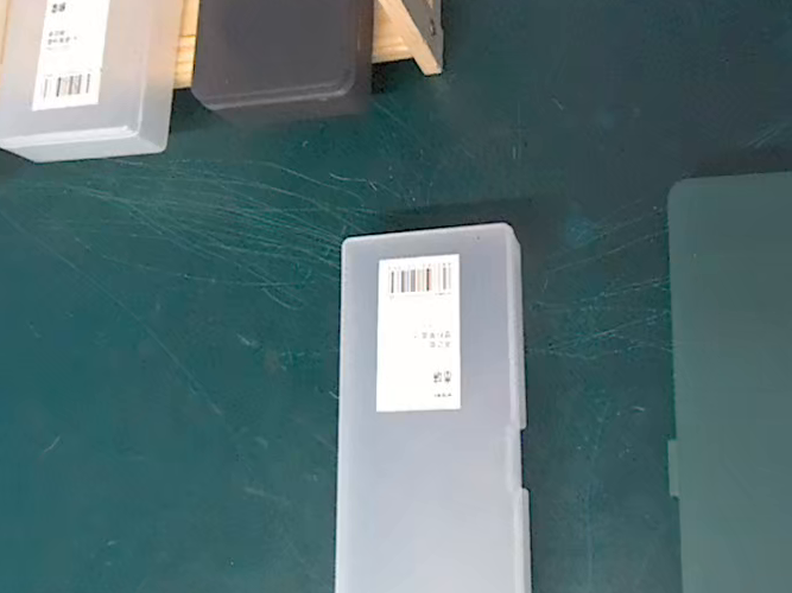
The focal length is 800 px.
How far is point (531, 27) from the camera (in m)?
0.356
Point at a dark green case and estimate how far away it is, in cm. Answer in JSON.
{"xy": [779, 395], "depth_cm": 28.2}
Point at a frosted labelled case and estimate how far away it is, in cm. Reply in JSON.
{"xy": [431, 534], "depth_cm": 29.6}
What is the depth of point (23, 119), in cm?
34.6
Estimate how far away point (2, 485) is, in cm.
36.2
